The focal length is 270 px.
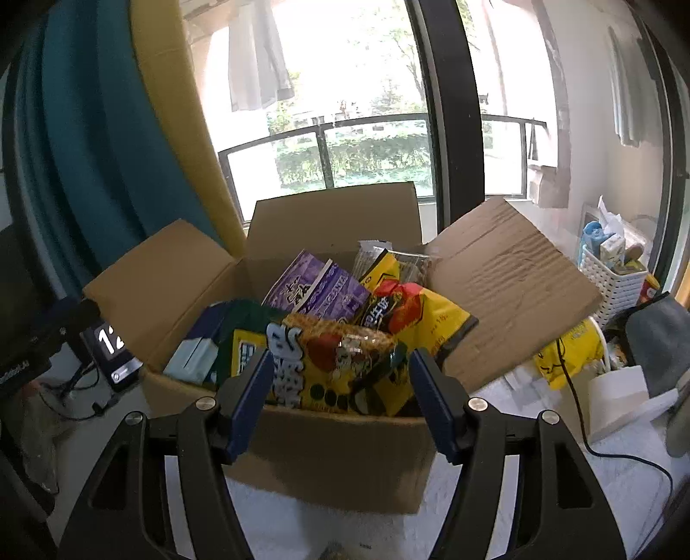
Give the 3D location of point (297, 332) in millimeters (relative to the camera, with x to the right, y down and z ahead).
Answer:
(-35, 40, 212)

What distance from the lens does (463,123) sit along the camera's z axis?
31.7 cm

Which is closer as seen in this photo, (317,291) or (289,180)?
(317,291)

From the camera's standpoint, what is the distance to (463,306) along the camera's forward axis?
18.6 cm

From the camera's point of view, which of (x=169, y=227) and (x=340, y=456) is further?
(x=169, y=227)

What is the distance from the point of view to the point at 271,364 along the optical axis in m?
0.107

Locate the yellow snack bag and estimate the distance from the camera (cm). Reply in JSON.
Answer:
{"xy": [341, 366], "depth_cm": 20.0}

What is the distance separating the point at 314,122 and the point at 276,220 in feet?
4.883

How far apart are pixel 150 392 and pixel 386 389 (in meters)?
0.219

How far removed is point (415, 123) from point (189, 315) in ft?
5.757

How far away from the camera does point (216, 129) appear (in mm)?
1502

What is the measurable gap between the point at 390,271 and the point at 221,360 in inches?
7.32

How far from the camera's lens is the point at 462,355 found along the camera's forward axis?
0.503 feet

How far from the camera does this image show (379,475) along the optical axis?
15.0 centimetres

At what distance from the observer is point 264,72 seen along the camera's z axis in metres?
0.815

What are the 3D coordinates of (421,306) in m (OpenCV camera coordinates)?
(0.066, 0.019, 0.209)

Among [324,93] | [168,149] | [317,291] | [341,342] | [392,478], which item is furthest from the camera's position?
[324,93]

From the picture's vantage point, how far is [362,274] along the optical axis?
304 millimetres

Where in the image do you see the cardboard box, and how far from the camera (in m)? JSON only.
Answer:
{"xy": [337, 457], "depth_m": 0.151}
